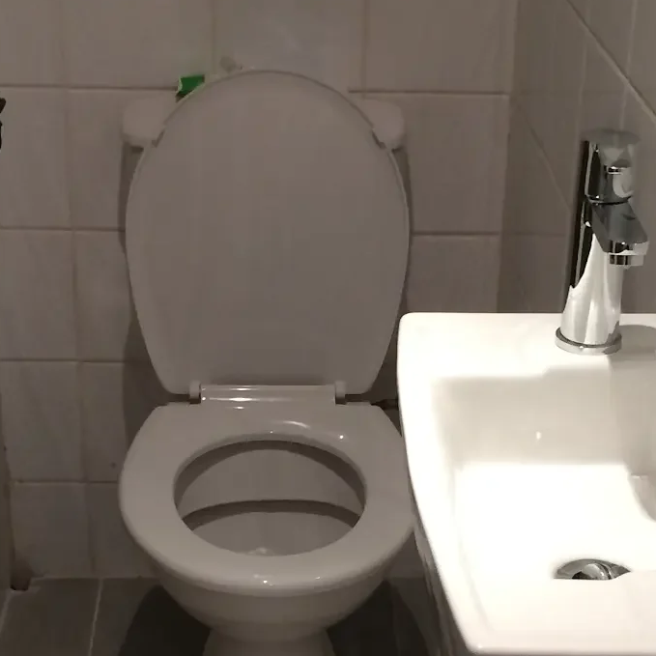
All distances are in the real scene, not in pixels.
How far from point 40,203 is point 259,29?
40cm

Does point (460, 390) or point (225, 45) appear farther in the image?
point (225, 45)

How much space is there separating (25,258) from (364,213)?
53 cm

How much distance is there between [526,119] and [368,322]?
1.15ft

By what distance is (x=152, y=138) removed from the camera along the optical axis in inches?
80.1

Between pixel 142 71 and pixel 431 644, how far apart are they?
3.13 ft

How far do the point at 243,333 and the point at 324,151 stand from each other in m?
0.28

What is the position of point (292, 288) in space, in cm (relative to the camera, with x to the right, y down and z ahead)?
(-5, -5, 208)

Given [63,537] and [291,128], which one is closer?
[291,128]

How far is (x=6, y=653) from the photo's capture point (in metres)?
2.24

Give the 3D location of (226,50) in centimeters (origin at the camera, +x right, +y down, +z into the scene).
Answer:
(-14, -39, 215)

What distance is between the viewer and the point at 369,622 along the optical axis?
7.61 ft

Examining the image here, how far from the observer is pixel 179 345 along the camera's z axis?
6.87 feet

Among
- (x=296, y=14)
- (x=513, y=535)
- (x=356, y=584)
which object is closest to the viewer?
(x=513, y=535)

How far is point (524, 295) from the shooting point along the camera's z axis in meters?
2.05

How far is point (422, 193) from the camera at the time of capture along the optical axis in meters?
2.25

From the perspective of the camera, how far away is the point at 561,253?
1.81 metres

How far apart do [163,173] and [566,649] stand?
1.28 m

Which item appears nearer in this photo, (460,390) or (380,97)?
(460,390)

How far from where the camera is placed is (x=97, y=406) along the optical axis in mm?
2330

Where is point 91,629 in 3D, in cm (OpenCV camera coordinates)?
(-37, 47, 231)

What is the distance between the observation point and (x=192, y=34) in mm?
2140

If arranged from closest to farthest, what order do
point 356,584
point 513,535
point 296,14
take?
point 513,535
point 356,584
point 296,14
